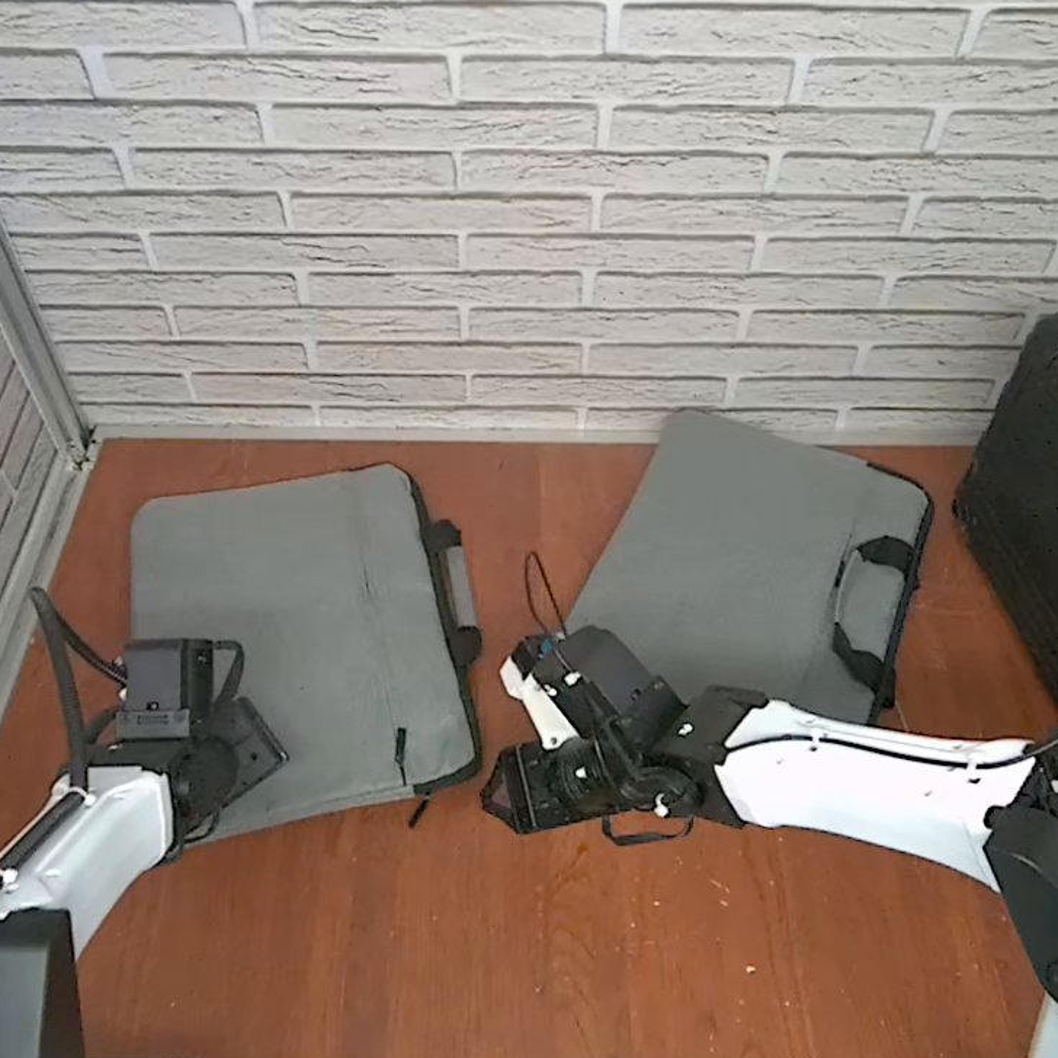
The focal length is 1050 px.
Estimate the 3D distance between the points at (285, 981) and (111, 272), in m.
0.726
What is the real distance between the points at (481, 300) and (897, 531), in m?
0.506
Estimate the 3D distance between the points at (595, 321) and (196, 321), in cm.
43.6
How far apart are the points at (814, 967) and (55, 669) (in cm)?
62.8
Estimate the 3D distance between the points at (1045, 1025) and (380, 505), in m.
0.770
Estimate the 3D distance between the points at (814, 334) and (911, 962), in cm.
65.4
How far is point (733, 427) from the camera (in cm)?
124.8
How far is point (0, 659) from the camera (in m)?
1.098
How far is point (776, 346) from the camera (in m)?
1.182
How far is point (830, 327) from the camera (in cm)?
116.0
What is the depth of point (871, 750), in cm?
57.1
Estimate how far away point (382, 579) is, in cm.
106.2
